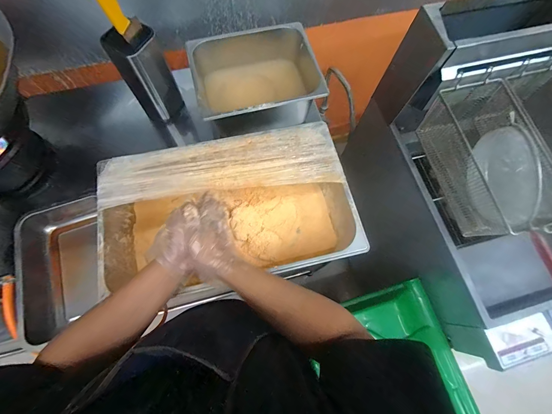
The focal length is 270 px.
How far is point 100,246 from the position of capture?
0.518 m

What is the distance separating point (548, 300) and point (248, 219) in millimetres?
714

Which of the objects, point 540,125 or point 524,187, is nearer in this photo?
point 524,187

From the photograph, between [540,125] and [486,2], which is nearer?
[486,2]

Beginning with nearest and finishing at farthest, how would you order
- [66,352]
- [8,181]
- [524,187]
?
[66,352] → [524,187] → [8,181]

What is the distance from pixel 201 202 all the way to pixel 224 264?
154mm

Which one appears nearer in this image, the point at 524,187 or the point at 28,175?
the point at 524,187

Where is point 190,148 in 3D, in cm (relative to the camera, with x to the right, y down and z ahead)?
(-18.9, -13.0, 59.2)

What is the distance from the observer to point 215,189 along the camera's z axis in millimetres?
568

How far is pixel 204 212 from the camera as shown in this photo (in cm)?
49.3

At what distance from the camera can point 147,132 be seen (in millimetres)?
1174

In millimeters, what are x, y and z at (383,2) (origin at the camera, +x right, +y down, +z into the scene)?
(355, -678, 888)

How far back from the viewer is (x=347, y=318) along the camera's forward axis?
1.244 feet

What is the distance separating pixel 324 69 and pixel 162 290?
982 mm

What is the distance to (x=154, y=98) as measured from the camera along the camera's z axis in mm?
722

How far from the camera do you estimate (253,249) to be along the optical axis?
0.633 meters

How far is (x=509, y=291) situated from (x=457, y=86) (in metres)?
0.551

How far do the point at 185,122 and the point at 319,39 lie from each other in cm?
58.0

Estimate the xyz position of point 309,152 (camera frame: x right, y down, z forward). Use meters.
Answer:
(0.075, -0.122, 0.605)

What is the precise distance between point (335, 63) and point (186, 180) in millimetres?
789

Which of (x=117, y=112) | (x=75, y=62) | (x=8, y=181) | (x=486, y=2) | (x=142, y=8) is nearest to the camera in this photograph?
(x=486, y=2)

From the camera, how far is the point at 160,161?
58.1 cm

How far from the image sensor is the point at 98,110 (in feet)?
3.144
